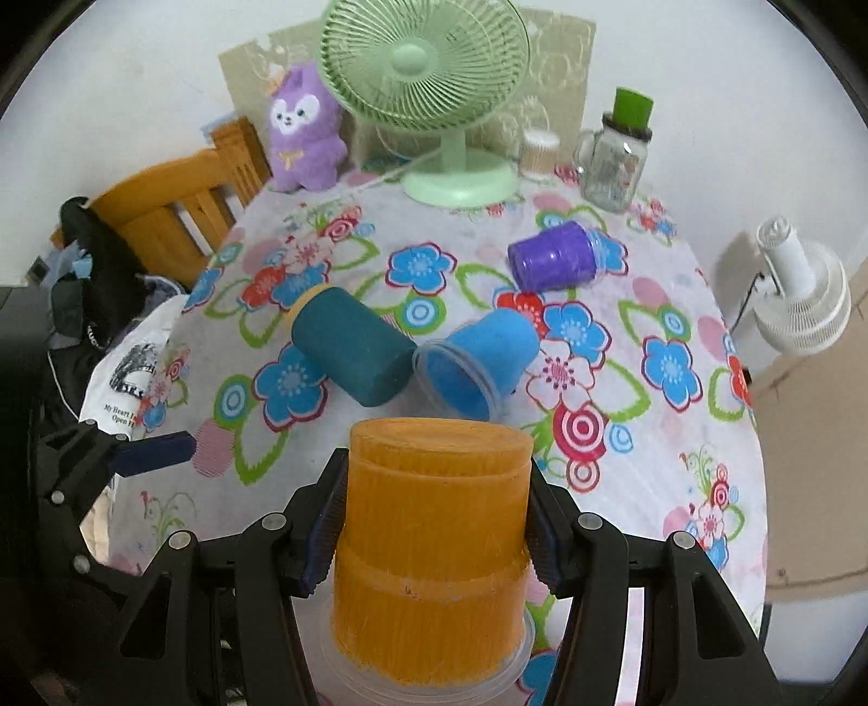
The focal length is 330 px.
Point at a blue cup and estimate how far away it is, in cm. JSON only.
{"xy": [498, 354], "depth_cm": 22.6}
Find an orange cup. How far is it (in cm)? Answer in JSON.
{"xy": [432, 555], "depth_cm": 7.2}
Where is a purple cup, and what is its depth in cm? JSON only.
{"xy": [562, 258], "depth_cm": 28.2}
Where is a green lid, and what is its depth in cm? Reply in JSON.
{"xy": [631, 116], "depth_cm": 27.3}
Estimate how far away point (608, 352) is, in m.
0.291
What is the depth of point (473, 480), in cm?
7.6
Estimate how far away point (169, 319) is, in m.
0.523
